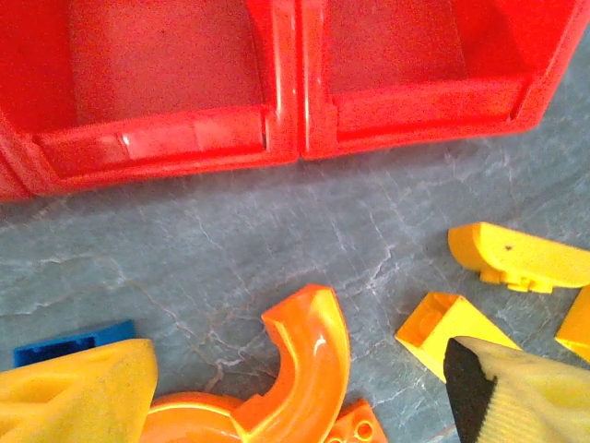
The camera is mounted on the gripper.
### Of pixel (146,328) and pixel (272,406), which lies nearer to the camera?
The nearer one is pixel (272,406).

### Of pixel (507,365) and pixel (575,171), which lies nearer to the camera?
The nearer one is pixel (507,365).

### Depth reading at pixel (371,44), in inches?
It's 8.2 inches away.

